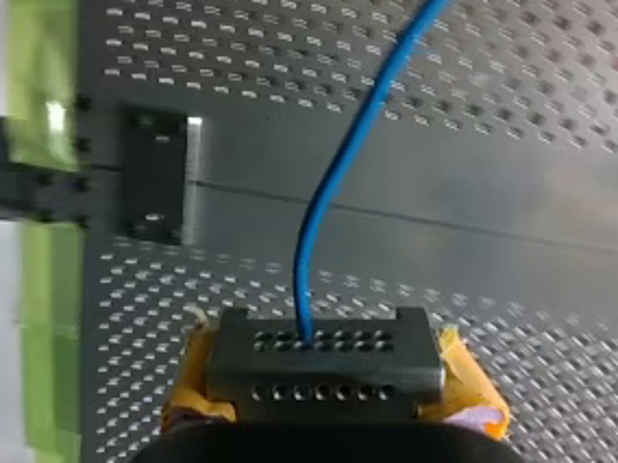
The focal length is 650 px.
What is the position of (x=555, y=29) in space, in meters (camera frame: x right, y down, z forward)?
(0.153, -0.125, 0.413)

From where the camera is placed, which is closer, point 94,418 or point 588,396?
point 588,396

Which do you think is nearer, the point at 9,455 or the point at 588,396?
the point at 588,396

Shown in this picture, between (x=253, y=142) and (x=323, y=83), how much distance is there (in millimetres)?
64

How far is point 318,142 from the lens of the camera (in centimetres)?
45.8

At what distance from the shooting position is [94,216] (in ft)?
1.651

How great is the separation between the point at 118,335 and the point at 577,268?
1.166ft

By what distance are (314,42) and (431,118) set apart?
9.3 centimetres

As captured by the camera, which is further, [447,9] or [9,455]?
[9,455]

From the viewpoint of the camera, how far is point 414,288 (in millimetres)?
478

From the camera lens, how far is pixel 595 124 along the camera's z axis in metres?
0.425

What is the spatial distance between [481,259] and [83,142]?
30.2cm

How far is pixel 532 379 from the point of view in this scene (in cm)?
48.4

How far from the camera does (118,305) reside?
20.58 inches

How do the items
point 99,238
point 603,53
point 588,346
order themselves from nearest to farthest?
point 603,53 < point 588,346 < point 99,238

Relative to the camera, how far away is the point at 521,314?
0.470 m

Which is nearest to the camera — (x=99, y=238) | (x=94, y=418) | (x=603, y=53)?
(x=603, y=53)

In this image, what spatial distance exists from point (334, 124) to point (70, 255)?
0.765ft

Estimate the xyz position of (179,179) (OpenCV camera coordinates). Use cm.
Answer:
(-9.4, -3.8, 47.9)

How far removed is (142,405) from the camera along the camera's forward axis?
0.548 meters

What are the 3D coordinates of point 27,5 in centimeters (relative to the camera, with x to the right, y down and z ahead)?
(-19.6, -15.7, 46.5)

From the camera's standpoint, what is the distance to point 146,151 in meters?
0.477

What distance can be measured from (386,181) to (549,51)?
0.131 metres
